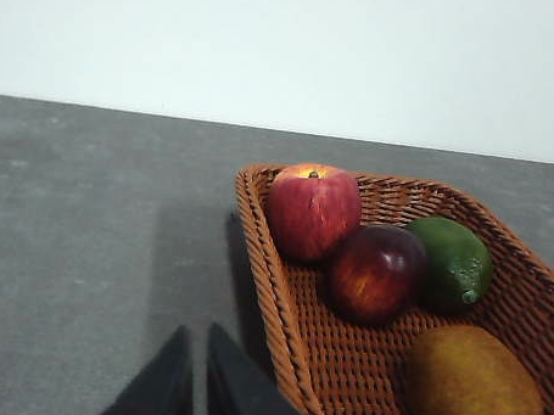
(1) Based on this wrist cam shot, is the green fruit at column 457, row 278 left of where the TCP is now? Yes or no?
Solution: No.
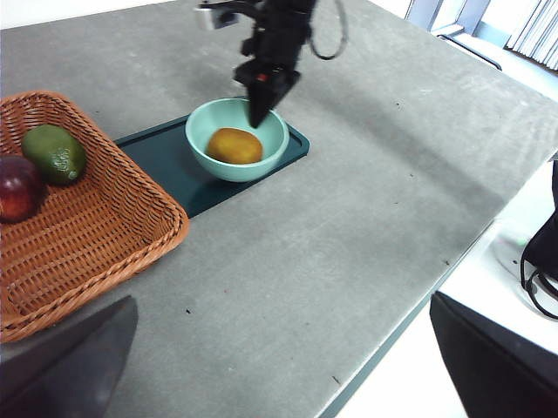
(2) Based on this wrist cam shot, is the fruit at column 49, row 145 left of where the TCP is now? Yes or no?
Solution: Yes.
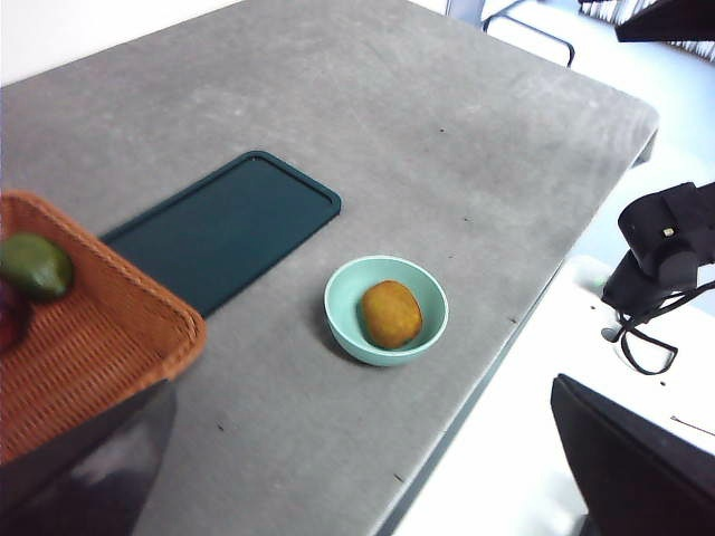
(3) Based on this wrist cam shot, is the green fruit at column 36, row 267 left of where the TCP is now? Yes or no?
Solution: Yes.
